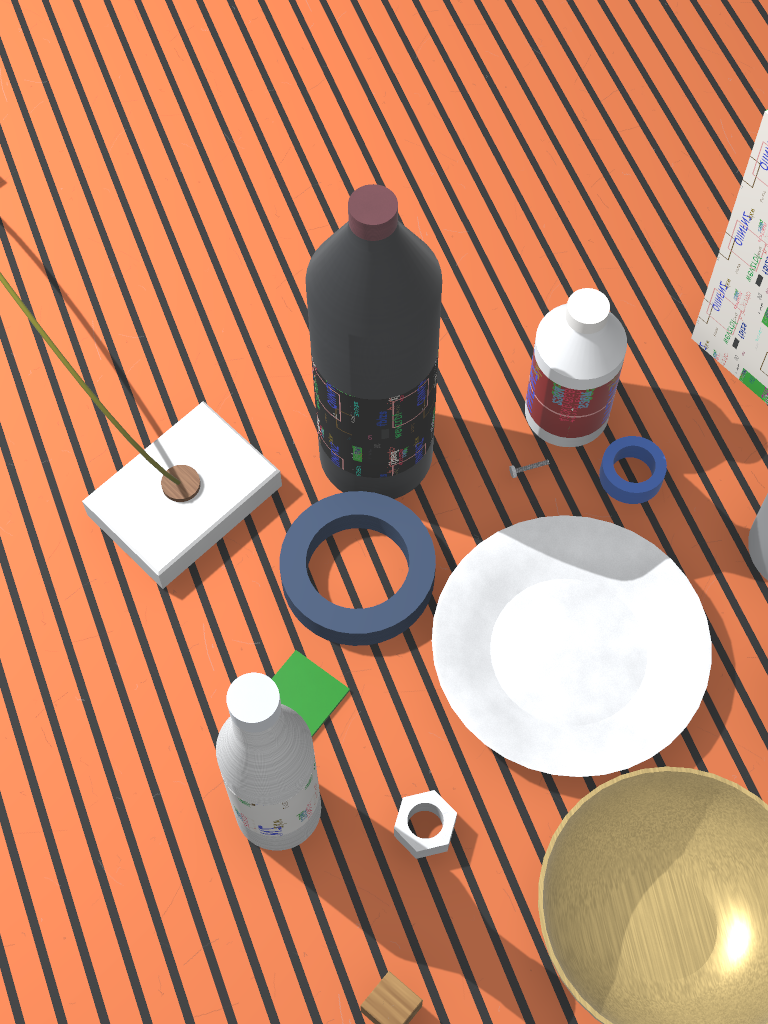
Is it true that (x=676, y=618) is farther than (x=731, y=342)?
No

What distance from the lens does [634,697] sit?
3.688ft

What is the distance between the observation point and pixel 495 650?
44.90 inches

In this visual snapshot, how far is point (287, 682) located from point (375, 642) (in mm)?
71

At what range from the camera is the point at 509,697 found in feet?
3.69

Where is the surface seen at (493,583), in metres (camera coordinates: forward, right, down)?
(1.156, 0.081, 0.053)

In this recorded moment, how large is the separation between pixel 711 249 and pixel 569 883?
55.0 cm

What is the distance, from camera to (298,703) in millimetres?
1123

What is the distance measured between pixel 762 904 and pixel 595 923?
111 millimetres

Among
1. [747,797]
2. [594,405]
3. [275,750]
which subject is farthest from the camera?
[594,405]

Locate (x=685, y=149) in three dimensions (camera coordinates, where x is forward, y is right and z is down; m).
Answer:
(1.346, 0.258, -0.311)

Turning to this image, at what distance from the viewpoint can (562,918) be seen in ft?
3.39

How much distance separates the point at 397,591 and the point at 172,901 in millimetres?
268

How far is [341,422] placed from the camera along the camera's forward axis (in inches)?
43.33

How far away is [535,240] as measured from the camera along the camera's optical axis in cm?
130.4

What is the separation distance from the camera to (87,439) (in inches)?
48.12

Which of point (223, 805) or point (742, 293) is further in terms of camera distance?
point (742, 293)
